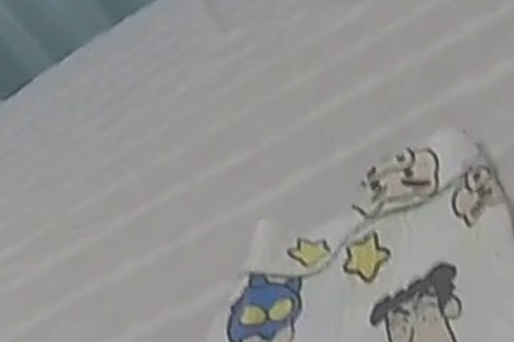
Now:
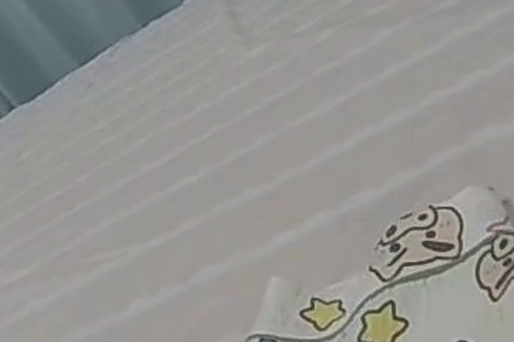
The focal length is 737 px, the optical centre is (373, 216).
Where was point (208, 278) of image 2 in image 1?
[196, 235]
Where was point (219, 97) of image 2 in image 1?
[199, 77]
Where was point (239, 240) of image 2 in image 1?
[225, 199]
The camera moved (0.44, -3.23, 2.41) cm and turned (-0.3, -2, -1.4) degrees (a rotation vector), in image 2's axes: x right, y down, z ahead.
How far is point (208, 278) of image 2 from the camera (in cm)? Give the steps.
Same point in image 1: (196, 235)
Lens distortion: small
With the camera's turn undone = (196, 235) rotated by (0.3, 2, 1.4) degrees = (223, 227)
Shift in y = 227 - 278 = -51 px
Pixels from centre = 227 - 216 = 11 px
Depth = (focal length * move down - pixels from centre * move ahead) / shift = (737 * (-3.23) - 11 * 2.41) / (-51) = (-2380.51 - 26.51) / (-51) = -2407.02 / (-51) = 47.2 cm
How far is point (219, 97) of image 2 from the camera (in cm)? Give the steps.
Same point in image 1: (199, 77)
Lens distortion: small
With the camera's turn undone = (199, 77) rotated by (0.3, 2, 1.4) degrees = (229, 70)
Shift in y = 70 - 97 = -27 px
Pixels from centre = 70 - 216 = -146 px
Depth = (focal length * move down - pixels from centre * move ahead) / shift = (737 * (-3.23) - (-146) * 2.41) / (-27) = (-2380.51 - (-351.86)) / (-27) = -2028.65 / (-27) = 75.1 cm
